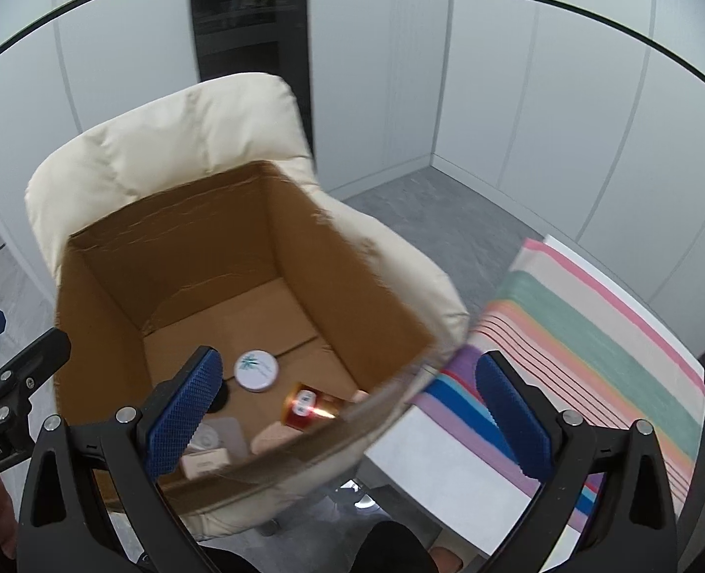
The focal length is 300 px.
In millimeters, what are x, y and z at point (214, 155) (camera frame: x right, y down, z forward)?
(-231, -215, 438)

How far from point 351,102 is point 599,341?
42.76 inches

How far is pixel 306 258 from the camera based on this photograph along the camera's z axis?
0.34 m

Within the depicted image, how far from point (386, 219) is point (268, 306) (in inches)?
35.48

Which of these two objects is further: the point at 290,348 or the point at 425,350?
the point at 290,348

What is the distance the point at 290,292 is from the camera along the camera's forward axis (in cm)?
47.0

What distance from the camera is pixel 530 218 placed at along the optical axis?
1225mm

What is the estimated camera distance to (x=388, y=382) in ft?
0.57

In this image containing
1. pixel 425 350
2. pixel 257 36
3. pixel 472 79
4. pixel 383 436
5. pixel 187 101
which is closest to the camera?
pixel 425 350

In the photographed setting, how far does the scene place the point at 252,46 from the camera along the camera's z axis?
0.64 meters

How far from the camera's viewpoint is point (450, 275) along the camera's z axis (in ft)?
3.50

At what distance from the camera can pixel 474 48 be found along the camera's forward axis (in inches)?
37.47

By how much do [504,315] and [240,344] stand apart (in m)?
0.38

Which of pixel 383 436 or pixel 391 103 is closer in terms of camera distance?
pixel 383 436

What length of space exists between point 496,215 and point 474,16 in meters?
0.95

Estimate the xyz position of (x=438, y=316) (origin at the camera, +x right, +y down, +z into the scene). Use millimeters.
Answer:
(104, 37, 360)

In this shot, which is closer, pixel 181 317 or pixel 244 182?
pixel 244 182

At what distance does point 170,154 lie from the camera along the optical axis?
1.283 feet

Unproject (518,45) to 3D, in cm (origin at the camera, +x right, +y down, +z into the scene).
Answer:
(68.0, -94.2, 79.1)

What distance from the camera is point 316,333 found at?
1.396ft

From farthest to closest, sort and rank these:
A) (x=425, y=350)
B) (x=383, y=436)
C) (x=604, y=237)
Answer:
(x=604, y=237)
(x=383, y=436)
(x=425, y=350)

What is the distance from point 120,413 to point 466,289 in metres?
1.07

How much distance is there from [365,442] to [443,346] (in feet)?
0.51
